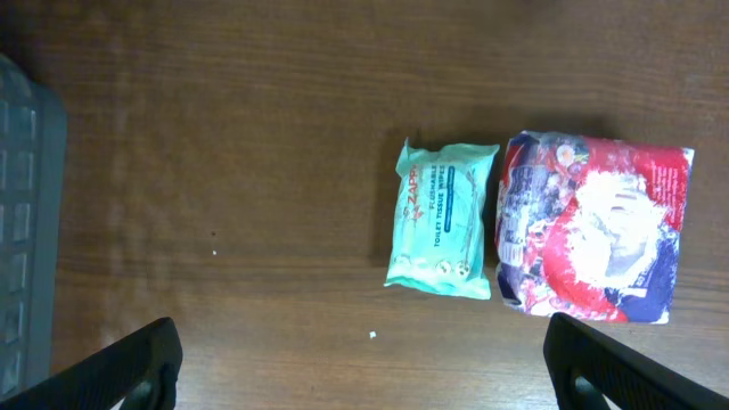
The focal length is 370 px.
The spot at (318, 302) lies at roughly 32 cm from the camera.
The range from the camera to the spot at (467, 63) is 32 cm.
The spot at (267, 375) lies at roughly 32 cm from the camera.
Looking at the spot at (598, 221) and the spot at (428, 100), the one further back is the spot at (428, 100).
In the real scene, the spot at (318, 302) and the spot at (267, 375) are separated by 8 cm, point to point.
